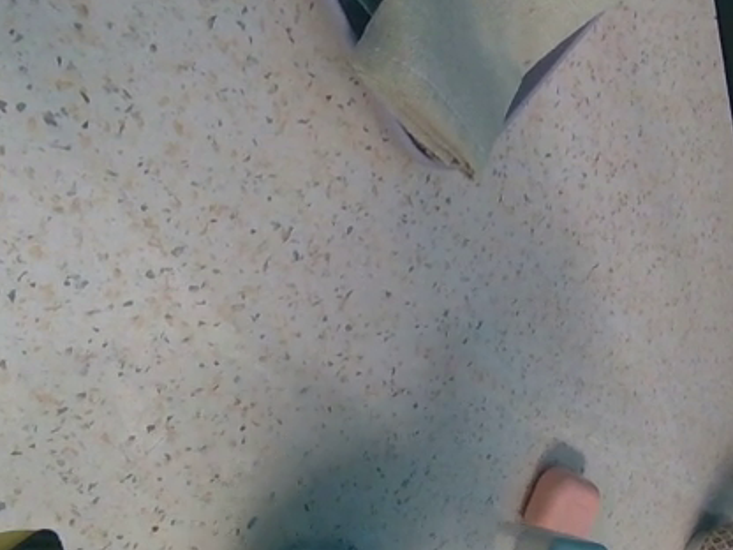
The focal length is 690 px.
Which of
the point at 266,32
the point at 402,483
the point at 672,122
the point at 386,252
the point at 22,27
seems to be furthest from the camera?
the point at 672,122

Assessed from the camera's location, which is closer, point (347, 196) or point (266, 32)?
point (266, 32)

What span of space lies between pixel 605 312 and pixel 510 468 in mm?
114

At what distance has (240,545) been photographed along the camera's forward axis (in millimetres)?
264

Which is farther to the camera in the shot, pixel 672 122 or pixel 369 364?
pixel 672 122

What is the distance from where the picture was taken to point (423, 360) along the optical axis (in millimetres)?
313

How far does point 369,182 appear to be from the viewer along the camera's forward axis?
0.271 m

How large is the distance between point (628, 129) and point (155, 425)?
0.302m

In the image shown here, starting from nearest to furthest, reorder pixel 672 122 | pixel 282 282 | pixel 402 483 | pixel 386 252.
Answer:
pixel 282 282
pixel 386 252
pixel 402 483
pixel 672 122

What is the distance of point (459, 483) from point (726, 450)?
1.317ft

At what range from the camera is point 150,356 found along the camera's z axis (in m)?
0.224

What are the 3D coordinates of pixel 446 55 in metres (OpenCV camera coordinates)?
(0.027, -0.074, 0.236)

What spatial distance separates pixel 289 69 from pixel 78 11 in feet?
0.229

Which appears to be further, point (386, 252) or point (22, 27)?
point (386, 252)

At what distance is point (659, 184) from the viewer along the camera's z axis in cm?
42.8

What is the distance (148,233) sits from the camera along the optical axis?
0.711ft

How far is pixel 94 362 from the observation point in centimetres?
21.2

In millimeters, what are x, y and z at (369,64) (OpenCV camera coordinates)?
(1, -66, 220)

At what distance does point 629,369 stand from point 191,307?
0.330 metres

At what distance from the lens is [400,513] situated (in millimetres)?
325

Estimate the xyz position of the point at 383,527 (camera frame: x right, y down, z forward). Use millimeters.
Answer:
(8, 120, 318)

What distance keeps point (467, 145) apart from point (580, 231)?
15.5 cm

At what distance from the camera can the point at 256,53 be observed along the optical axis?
22.9cm
